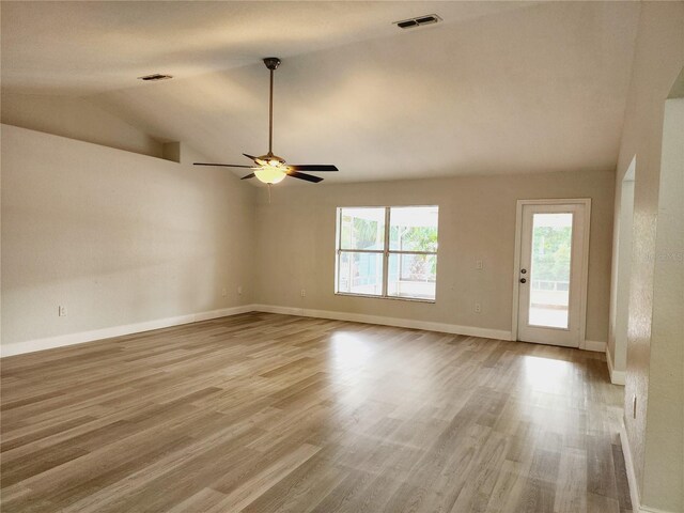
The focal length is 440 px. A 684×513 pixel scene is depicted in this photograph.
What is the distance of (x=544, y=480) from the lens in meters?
2.60

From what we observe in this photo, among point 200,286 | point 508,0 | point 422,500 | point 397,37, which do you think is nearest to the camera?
point 422,500

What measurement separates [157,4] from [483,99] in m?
3.29

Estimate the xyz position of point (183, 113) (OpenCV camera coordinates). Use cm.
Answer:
(-221, -199, 616)

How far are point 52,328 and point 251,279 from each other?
145 inches

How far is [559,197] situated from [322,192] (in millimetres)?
3869

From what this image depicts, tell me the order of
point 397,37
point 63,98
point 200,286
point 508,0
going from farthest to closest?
point 200,286
point 63,98
point 397,37
point 508,0

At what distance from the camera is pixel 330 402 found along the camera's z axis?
3.80 metres

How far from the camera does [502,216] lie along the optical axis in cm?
644

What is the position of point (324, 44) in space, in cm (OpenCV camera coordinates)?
(-16, -194, 405)

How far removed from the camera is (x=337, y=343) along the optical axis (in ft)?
19.7

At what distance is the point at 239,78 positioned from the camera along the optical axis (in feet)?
16.3

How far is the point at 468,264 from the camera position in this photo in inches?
264

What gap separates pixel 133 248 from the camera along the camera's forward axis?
6.42 metres

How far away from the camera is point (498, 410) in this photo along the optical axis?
3.69 metres

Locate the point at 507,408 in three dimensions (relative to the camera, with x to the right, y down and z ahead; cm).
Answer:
(140, 129, 375)

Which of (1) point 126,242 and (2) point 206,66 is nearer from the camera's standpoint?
(2) point 206,66

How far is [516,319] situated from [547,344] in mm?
524

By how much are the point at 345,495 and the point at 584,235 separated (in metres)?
5.04

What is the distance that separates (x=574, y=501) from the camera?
2.39m

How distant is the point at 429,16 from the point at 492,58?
946 millimetres

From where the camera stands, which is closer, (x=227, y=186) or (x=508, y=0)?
(x=508, y=0)

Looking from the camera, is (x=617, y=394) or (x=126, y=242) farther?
(x=126, y=242)
